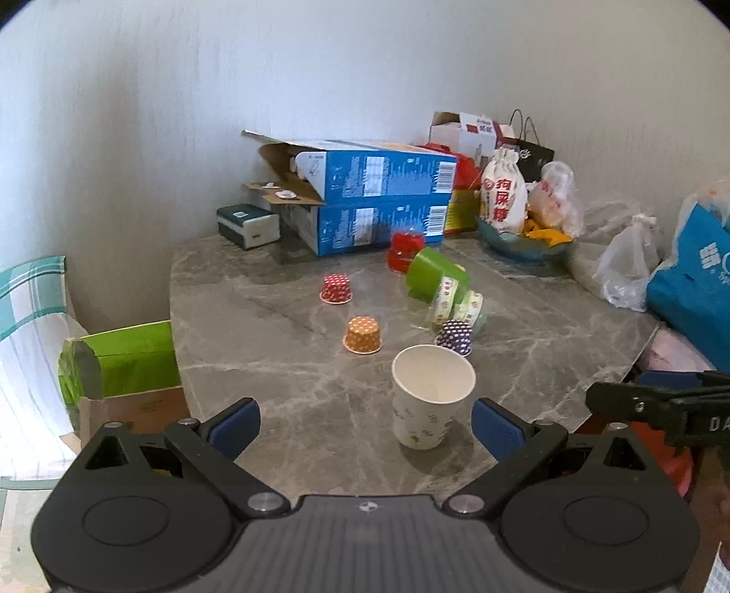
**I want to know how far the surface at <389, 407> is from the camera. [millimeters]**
The surface at <389, 407> sits about 346 millimeters away.

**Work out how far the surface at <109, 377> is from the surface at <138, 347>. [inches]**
My estimate is 2.9 inches.

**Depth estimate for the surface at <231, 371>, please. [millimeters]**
371 millimeters from the camera.

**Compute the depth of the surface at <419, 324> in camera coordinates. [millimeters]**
478 millimeters or so.

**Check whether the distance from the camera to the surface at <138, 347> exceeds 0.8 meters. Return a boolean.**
False

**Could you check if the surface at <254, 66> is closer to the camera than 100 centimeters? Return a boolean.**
True

